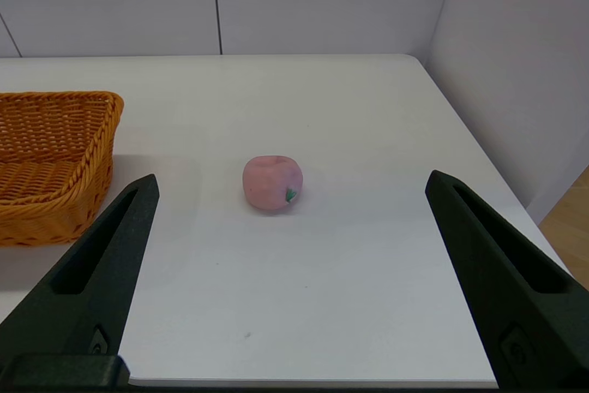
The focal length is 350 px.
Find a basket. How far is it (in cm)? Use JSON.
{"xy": [12, 164], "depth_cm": 45.6}
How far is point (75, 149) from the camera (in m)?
0.448
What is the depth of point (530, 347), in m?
0.073
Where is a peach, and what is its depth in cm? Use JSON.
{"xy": [272, 182], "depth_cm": 36.1}
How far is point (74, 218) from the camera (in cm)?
33.8
